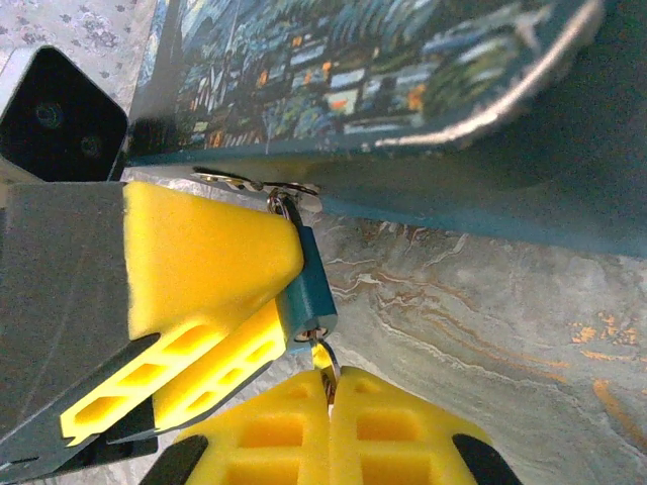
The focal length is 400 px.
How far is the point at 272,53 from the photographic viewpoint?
0.249ft

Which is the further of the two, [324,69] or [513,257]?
[513,257]

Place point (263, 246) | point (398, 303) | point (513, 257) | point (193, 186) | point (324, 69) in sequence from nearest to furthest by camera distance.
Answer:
point (324, 69)
point (263, 246)
point (513, 257)
point (398, 303)
point (193, 186)

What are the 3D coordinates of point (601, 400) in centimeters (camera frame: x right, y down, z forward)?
(6.3, 3.6, 8.9)

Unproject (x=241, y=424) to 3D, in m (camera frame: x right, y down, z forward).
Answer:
(-0.015, 0.032, 0.069)

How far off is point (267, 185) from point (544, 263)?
7.5 centimetres

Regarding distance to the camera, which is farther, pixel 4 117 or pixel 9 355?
pixel 4 117

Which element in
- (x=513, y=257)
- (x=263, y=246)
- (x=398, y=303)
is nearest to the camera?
(x=263, y=246)

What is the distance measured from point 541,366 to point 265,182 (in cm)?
8.4

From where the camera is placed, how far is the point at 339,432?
64mm

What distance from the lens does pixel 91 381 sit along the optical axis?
2.81 inches

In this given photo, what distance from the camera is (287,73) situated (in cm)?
7.0

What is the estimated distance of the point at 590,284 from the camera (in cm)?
9.5

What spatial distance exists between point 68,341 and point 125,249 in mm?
19

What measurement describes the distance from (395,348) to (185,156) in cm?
8.9

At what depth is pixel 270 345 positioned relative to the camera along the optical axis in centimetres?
11.6

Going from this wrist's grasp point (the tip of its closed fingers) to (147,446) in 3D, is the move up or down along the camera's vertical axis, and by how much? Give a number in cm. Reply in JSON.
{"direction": "down", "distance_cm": 3.3}

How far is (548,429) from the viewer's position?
0.315ft

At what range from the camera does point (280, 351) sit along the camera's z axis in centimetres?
12.3

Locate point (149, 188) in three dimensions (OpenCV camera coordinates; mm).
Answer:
(-38, -12, 84)

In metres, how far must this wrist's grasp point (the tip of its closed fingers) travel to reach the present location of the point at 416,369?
0.044

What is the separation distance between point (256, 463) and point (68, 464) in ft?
0.258

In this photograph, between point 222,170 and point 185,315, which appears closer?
point 185,315

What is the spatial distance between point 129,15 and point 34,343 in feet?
2.480

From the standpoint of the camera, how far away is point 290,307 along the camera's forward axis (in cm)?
9.4

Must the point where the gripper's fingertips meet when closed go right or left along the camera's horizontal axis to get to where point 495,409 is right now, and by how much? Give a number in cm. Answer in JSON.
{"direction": "right", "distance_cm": 4.5}

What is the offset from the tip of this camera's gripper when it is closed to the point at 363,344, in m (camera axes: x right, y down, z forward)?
(0.013, 0.002, 0.051)
